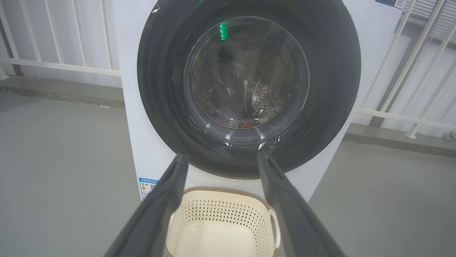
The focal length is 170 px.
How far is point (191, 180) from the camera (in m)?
0.525
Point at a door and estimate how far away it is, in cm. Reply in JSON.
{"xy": [160, 89], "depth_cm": 37.9}
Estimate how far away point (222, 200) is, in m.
0.537
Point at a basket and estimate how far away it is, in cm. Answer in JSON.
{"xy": [221, 214], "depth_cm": 55.3}
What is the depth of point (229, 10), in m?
0.321
